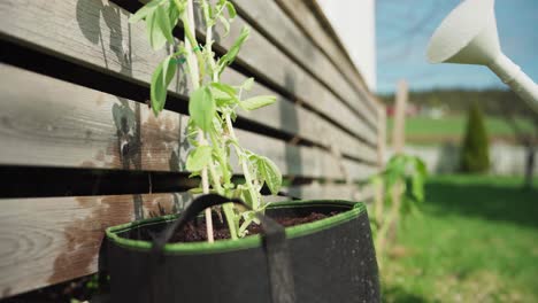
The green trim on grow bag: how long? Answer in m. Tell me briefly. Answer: Looks like 0.340m.
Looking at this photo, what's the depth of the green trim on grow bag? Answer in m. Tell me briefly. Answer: Its depth is about 0.849m.
